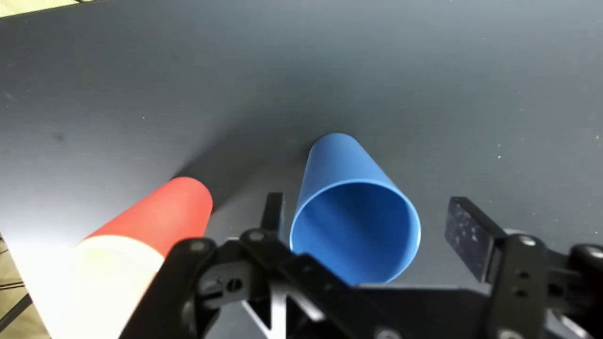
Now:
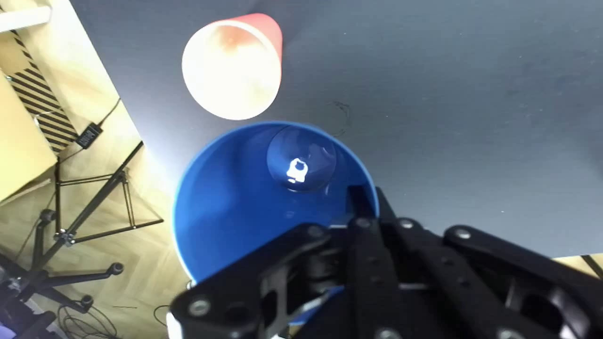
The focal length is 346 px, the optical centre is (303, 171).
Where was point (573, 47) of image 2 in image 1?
[532, 228]
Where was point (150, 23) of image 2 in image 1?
[55, 178]
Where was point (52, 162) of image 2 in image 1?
out of view
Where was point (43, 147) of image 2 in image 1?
out of view
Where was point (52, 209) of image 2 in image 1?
out of view
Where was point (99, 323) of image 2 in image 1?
out of view
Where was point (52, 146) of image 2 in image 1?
out of view
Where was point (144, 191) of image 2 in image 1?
hidden
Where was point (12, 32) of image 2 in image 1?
out of view
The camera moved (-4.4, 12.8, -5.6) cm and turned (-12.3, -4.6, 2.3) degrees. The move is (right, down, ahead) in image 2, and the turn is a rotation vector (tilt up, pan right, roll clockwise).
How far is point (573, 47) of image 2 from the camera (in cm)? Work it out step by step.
In image 1: (532, 228)
Lens distortion: small
Without the rotation = (532, 228) rotated by (12.3, 4.6, -2.3) degrees = (573, 144)
Disparity in y = 144 - 47 = 97 px
Pixels from centre = 144 - 171 = -27 px
Depth = (focal length · move down - pixels from centre · move ahead) / disparity = (346 · 12.8 - (-27) · (-5.6)) / 97 = (4428.8 - 151.2) / 97 = 4277.6 / 97 = 44.1 cm
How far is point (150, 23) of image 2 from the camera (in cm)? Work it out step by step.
In image 1: (55, 178)
Lens distortion: small
Without the rotation = (55, 178) rotated by (12.3, 4.6, -2.3) degrees = (91, 114)
Disparity in y = 114 - 23 = 91 px
Pixels from centre = 114 - 171 = -57 px
Depth = (focal length · move down - pixels from centre · move ahead) / disparity = (346 · 12.8 - (-57) · (-5.6)) / 91 = (4428.8 - 319.2) / 91 = 4109.6 / 91 = 45.2 cm
